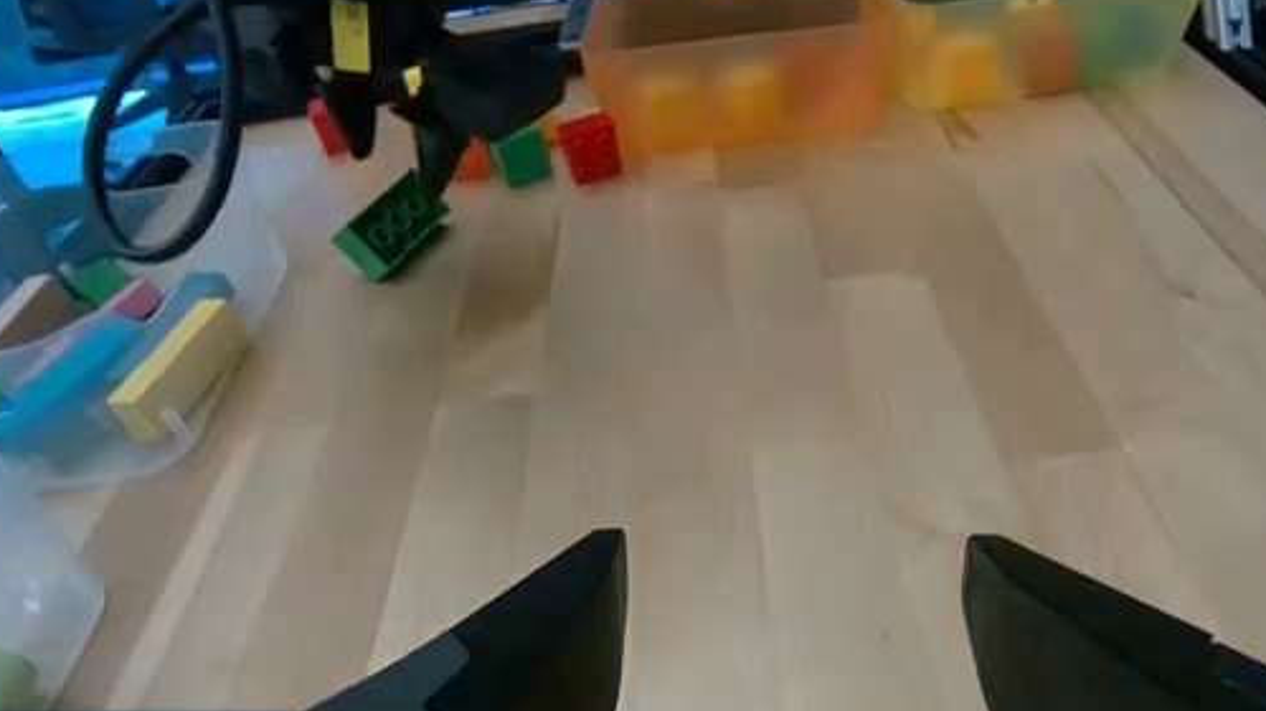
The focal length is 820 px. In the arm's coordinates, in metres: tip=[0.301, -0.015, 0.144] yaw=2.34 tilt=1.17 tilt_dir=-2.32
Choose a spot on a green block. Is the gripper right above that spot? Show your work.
Green block: pixel (397, 227)
Going straight down, the gripper lands: below the image
Error right in the image ≈ -0.201 m
Error up in the image ≈ 0.352 m
Image right, in the arm's axes = (cos(yaw), sin(yaw)) = (cos(2.34), sin(2.34)) = (-0.696, 0.718)
Image up, in the arm's axes = (-sin(yaw), cos(yaw)) = (-0.718, -0.696)
Move = error right × image right + error up × image up = -0.201 × (-0.696, 0.718) + 0.352 × (-0.718, -0.696) = (-0.113, -0.389) m
New position = tip + move = (0.301, -0.015) + (-0.113, -0.389) = (0.188, -0.404) m
Length of the move = √((-0.113)² + (-0.389)²) = 0.405 m
Lined up (within 0.02 m)? 0.405 ≥ 0.02, so no
